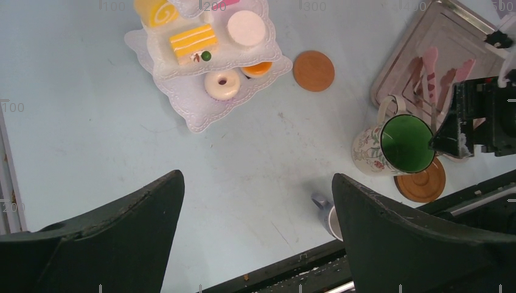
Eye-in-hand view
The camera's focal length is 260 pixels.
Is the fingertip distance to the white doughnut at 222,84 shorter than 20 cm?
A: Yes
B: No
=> B
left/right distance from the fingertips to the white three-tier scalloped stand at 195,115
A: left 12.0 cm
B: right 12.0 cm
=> A
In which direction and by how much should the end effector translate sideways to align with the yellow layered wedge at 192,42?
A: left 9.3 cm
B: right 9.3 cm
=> A
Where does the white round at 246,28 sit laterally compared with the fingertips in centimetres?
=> Left 1.6 cm.
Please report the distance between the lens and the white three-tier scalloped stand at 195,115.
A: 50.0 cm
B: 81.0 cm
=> A
